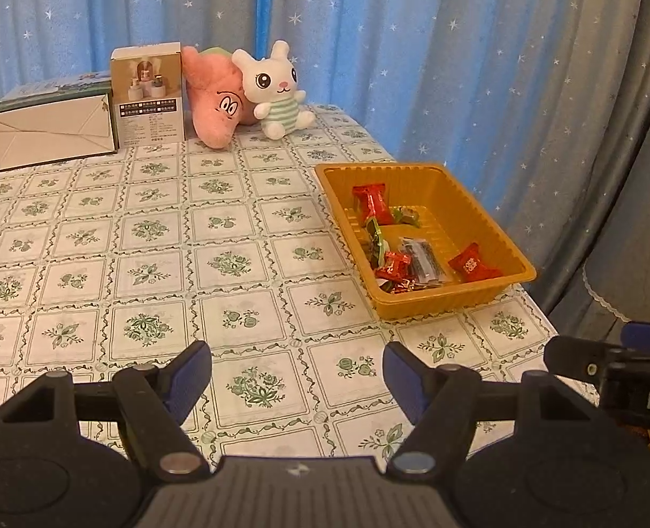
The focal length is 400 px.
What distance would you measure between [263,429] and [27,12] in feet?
3.743

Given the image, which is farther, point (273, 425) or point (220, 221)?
point (220, 221)

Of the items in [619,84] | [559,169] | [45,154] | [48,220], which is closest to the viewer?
[48,220]

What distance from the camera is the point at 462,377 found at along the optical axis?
0.314 feet

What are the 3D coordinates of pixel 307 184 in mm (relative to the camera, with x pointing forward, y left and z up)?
(643, 28, 130)

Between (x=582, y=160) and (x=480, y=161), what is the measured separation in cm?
35.3

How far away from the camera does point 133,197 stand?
566mm

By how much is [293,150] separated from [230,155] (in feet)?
0.399

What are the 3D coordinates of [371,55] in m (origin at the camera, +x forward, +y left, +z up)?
(0.937, -0.128, 0.537)

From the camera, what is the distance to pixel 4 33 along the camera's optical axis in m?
0.702

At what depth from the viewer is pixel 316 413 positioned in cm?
35.0

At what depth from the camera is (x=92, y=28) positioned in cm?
78.9

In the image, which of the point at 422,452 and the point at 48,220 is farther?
the point at 48,220

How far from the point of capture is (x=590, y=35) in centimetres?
83.8

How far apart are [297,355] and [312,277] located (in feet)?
0.383

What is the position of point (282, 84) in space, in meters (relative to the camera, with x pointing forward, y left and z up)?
(0.702, 0.077, 0.340)

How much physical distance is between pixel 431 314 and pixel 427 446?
0.407m

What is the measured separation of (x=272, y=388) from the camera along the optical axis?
14.40 inches

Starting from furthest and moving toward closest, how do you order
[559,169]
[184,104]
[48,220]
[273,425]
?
[559,169], [184,104], [48,220], [273,425]

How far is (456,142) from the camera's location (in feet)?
3.553

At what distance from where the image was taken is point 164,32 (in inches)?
32.36

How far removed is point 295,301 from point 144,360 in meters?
0.179

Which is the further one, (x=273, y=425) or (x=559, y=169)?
(x=559, y=169)
